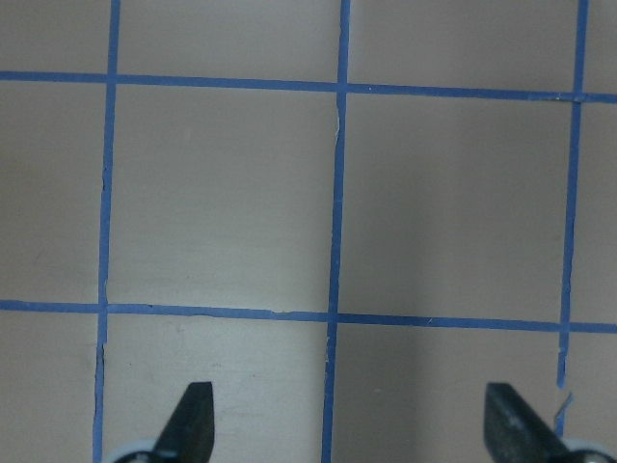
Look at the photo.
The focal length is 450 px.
From where the picture was taken, pixel [346, 445] is about 0.461 m away.
From where the picture was taken, pixel [217, 142] is about 0.462 m away.
Pixel [218, 271] and pixel [168, 245] are 0.059 m apart.
Pixel [73, 410] and pixel [217, 142] are 0.317 m apart.
Measured from the camera, pixel [271, 305] is 0.462 m away.
Pixel [168, 245] has a depth from the camera of 0.463 m.
Along the camera's viewing axis, pixel [218, 271] is 0.462 m out.
